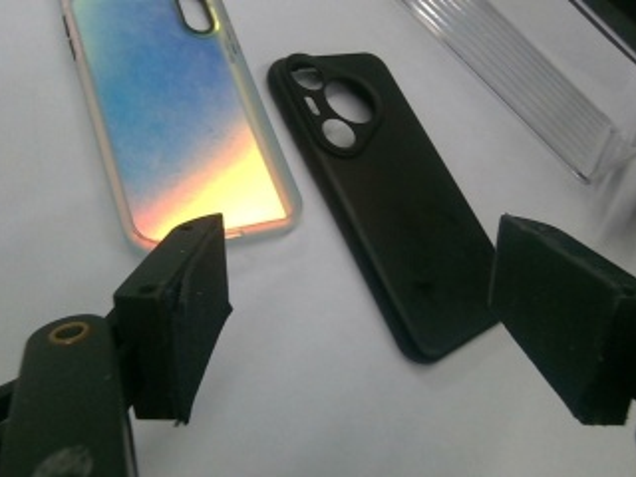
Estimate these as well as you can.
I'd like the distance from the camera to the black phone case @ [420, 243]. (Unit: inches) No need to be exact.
8 inches.
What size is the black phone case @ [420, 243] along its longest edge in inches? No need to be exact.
6 inches.
